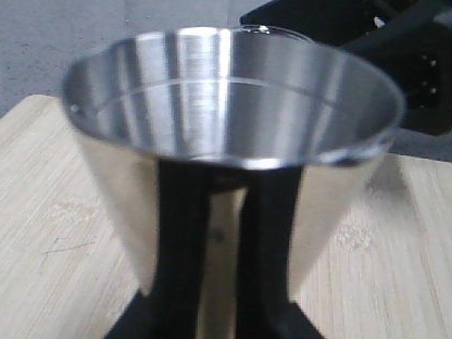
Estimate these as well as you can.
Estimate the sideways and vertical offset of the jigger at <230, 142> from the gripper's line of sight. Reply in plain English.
0.1 inches right and 1.7 inches up to line up with the jigger at <230, 142>.

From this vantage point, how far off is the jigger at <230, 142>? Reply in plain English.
It's about 3.7 inches away.

